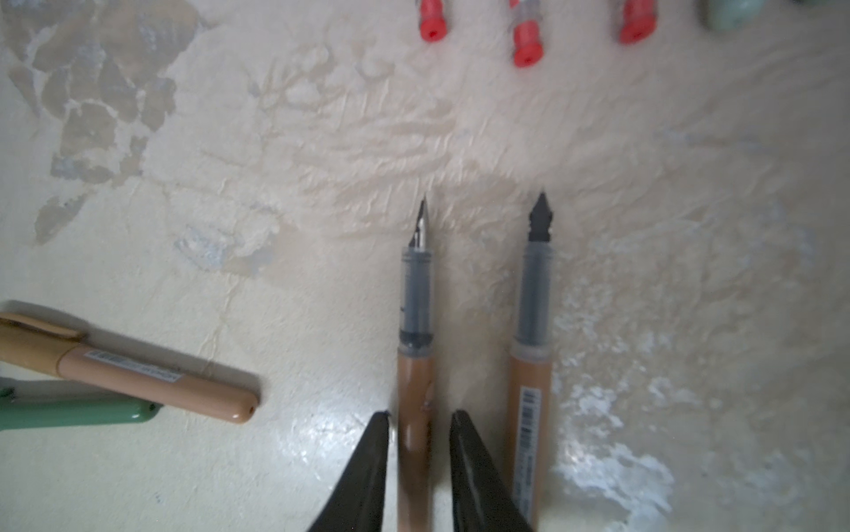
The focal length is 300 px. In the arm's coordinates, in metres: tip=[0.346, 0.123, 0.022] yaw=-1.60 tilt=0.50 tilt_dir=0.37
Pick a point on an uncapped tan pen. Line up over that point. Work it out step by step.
Uncapped tan pen: at (415, 391)
Going straight down, the gripper lands at: (416, 433)
Offset right in the image ≈ 0.000 m
Offset up in the image ≈ 0.014 m
Image right, in the arm's axes = (cos(yaw), sin(yaw)) = (cos(-1.60), sin(-1.60)) = (-0.029, -1.000)
Image up, in the arm's axes = (-sin(yaw), cos(yaw)) = (1.000, -0.029)
Move = offset right * image right + offset up * image up = 0.000 * (-0.029, -1.000) + 0.014 * (1.000, -0.029) = (0.014, 0.000) m
Target = tip + move = (0.346, 0.123) + (0.014, 0.000) = (0.360, 0.123) m
Length of the move = sqrt(0.014^2 + 0.000^2) = 0.014 m
Lined up before the move (within 0.02 m)? 0.014 < 0.02, so yes
